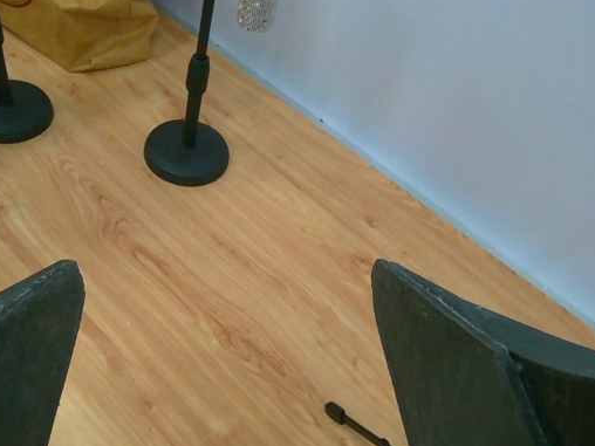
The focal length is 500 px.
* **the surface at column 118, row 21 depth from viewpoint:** 26.2in
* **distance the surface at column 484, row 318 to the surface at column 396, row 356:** 1.6in
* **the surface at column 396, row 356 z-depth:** 5.4in
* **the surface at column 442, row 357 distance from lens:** 4.3in
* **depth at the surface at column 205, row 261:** 21.6in
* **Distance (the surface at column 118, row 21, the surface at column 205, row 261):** 14.6in
